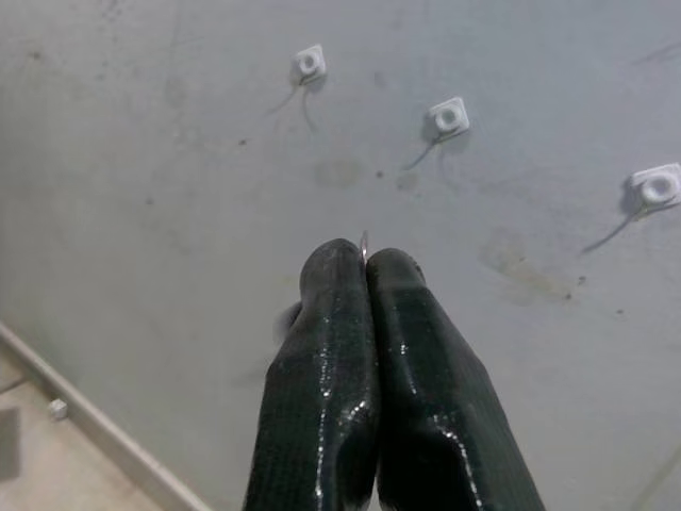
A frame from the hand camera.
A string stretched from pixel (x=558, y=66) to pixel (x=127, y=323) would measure 35.7 in.
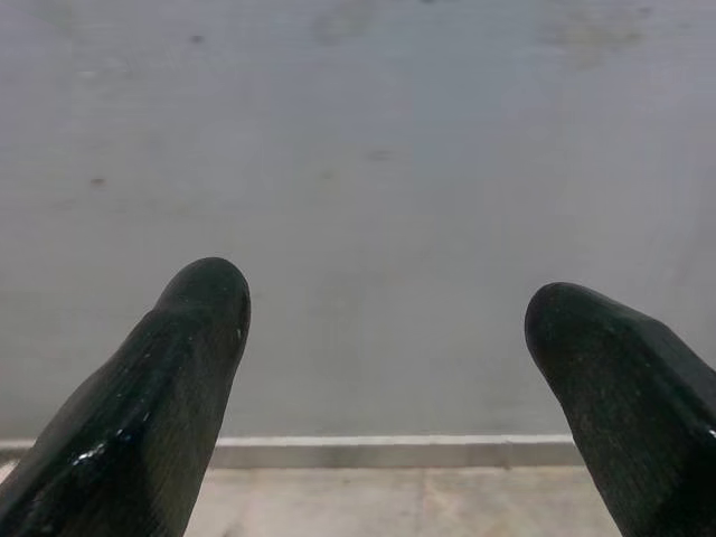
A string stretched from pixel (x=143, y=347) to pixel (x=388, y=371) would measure 31.1 in.
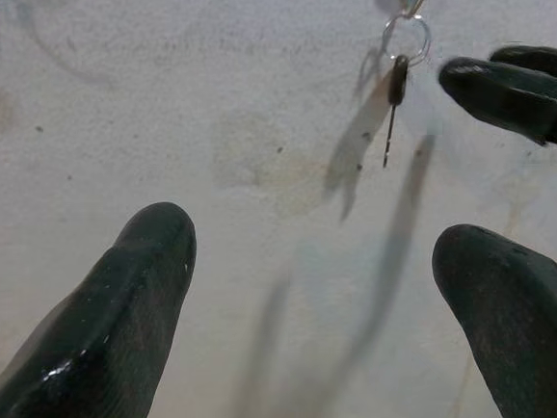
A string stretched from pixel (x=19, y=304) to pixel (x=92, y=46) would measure 7.2 in.
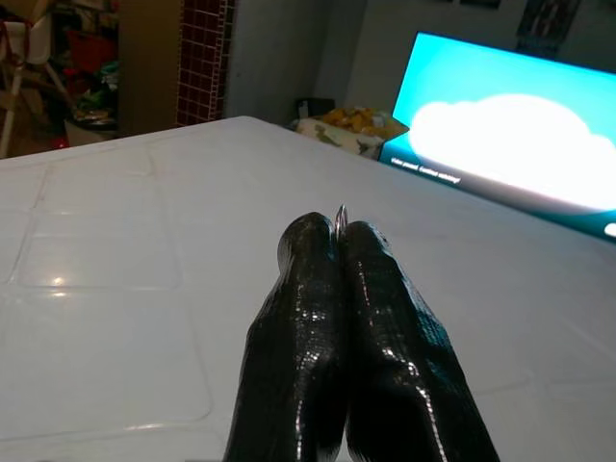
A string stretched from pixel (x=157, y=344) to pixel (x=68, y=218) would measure 7.1 in.
